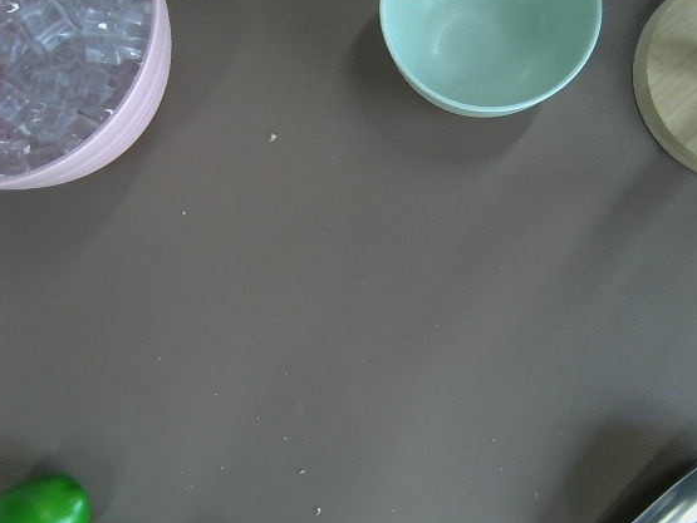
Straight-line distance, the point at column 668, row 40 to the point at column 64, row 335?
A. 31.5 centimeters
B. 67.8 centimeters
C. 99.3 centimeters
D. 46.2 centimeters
D
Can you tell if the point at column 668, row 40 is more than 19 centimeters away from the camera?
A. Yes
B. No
A
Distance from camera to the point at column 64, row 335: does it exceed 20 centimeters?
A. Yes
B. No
A
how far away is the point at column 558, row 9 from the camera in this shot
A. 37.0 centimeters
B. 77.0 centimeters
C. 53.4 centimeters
A
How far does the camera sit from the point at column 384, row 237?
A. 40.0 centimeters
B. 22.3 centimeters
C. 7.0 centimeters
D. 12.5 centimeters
A
